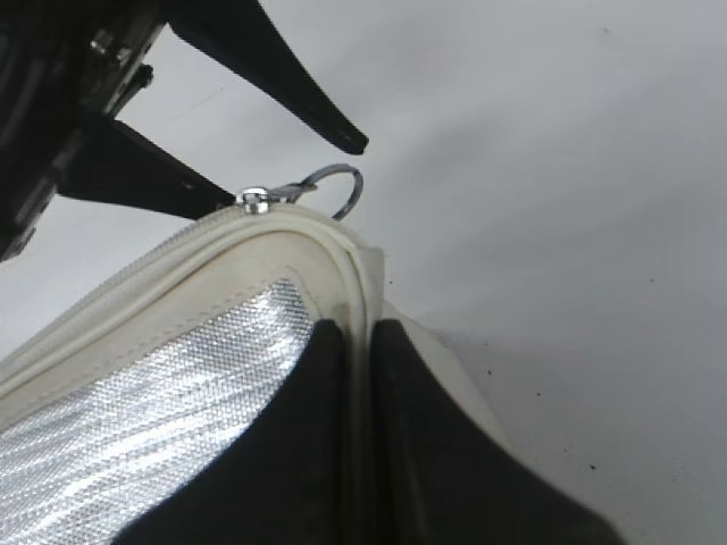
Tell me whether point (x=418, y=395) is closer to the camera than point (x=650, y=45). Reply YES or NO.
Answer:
YES
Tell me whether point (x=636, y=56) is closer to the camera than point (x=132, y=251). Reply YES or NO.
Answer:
YES
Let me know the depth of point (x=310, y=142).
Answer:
Approx. 10.8 inches
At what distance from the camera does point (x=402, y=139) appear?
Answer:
Approx. 10.1 inches
